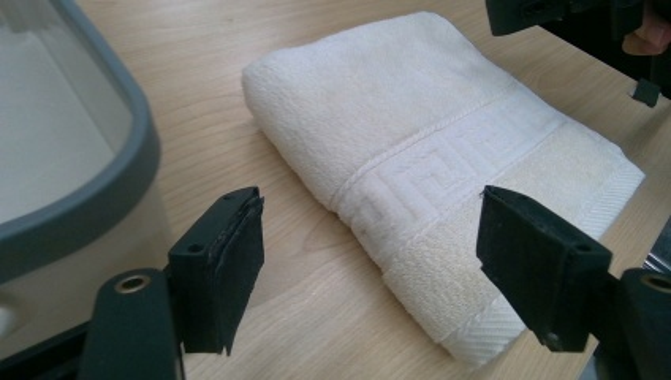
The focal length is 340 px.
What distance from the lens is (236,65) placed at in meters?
0.265

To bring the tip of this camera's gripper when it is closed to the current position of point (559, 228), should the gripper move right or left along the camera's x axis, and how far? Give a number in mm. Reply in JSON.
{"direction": "right", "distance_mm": 39}

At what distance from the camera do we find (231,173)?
20.4 centimetres

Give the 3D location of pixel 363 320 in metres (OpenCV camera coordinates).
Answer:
(0.013, 0.062, 0.164)

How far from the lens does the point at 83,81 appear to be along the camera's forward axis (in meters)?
0.177

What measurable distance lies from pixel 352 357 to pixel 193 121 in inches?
6.75

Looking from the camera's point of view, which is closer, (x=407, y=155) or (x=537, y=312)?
(x=537, y=312)

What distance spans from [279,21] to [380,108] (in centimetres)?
17.8

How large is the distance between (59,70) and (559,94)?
395 mm

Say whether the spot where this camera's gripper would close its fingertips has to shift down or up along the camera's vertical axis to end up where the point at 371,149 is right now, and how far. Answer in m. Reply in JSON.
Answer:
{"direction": "up", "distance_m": 0.028}

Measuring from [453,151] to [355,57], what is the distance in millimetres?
82

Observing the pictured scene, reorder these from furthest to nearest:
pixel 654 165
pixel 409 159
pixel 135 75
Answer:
pixel 654 165 → pixel 135 75 → pixel 409 159

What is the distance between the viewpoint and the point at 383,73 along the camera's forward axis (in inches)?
8.23

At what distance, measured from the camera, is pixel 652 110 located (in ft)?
1.067

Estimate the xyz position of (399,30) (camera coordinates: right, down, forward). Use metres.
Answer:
(0.045, -0.112, 0.240)

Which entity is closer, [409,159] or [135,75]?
[409,159]

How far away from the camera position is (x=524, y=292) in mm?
81

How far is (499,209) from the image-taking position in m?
0.090

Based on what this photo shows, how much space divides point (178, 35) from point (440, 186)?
242 millimetres

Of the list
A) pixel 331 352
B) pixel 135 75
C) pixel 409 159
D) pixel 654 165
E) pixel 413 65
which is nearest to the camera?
pixel 331 352

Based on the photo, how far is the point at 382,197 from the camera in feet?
0.546

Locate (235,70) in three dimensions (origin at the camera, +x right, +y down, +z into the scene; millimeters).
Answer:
(-77, -91, 261)

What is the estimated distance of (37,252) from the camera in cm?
7.9

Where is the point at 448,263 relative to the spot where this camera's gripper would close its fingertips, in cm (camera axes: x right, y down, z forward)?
(4.1, 2.6, 4.1)

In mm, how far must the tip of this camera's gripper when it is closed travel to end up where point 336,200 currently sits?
62

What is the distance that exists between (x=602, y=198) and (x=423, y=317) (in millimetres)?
124

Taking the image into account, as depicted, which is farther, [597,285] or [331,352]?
[331,352]
